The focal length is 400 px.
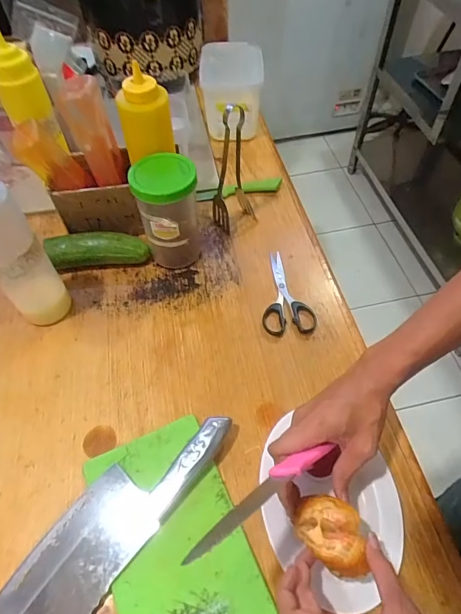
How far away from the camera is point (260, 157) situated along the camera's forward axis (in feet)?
2.656

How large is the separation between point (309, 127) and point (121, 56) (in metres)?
1.486

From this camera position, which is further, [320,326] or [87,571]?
[320,326]

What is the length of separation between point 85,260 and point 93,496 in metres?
0.341

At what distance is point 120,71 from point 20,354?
69.8 cm

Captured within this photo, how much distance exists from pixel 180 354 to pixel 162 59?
0.712 metres

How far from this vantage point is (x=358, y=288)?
1578 mm

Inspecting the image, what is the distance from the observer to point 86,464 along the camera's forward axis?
453 mm

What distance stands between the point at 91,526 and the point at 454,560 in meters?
0.371

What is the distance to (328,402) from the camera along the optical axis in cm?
37.2

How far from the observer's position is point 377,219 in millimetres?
2090

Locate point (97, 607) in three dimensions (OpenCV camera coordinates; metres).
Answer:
(-0.126, 0.285, 0.375)

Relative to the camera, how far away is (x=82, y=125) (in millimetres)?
533

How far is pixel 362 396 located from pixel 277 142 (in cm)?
199.2

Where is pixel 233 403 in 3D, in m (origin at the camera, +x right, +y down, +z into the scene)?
(0.003, 0.122, 0.496)

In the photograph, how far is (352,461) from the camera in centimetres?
37.1

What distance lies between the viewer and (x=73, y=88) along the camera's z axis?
20.22 inches

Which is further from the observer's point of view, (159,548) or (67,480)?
(67,480)

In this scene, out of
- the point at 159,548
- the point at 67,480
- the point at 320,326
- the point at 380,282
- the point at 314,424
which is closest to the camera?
the point at 314,424

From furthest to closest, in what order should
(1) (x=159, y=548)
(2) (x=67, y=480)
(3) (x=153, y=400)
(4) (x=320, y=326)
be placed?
(4) (x=320, y=326)
(3) (x=153, y=400)
(2) (x=67, y=480)
(1) (x=159, y=548)

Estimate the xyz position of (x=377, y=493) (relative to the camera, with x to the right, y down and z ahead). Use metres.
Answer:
(0.157, 0.200, 0.424)

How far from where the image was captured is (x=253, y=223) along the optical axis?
0.689 m
